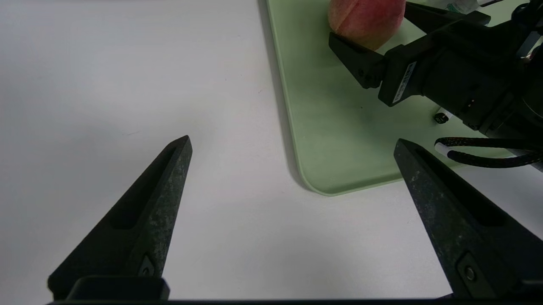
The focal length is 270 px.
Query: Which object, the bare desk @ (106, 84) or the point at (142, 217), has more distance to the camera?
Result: The bare desk @ (106, 84)
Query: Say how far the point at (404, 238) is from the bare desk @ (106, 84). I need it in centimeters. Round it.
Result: Approximately 34 cm
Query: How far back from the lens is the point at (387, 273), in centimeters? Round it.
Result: Approximately 29 cm
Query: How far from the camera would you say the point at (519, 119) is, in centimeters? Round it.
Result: Approximately 19 cm
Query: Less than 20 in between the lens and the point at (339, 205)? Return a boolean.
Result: True
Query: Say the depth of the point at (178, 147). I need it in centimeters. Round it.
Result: Approximately 11 cm
